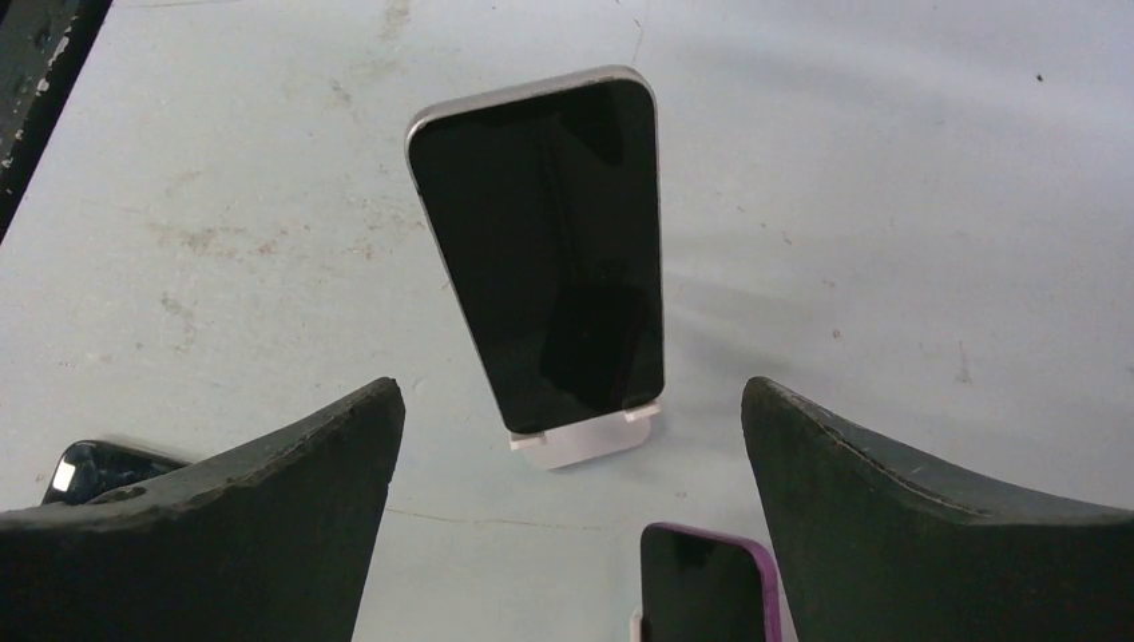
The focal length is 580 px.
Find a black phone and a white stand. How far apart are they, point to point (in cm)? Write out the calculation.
Black phone: at (100, 467), depth ≈ 28.7 cm
White stand: at (603, 435), depth ≈ 29.1 cm
Difference in the image plane ≈ 25.4 cm
Depth difference = 29.1 − 28.7 = 0.4 cm
Total distance = √(difference in the image plane² + depth difference²) = √(25.4² + 0.4²) = 25.4 cm
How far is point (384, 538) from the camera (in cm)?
28.9
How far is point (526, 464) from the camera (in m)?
0.296
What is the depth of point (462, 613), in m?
0.283
